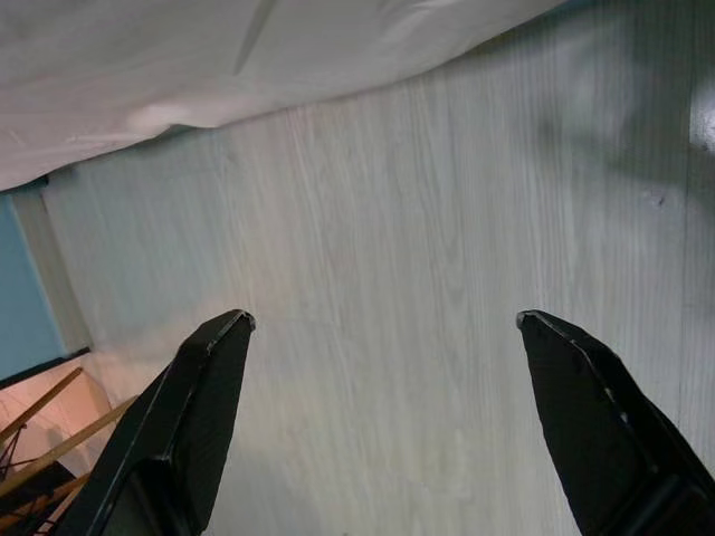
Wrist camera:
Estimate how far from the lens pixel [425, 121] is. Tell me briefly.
Roughly 17.9 in from the viewpoint.
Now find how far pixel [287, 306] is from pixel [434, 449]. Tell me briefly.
Roughly 11.0 in in a straight line.
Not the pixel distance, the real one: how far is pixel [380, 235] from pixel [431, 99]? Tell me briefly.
roughly 6.3 in
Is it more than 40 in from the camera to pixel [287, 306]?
No.
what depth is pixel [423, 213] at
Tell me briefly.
The depth is 19.1 in.
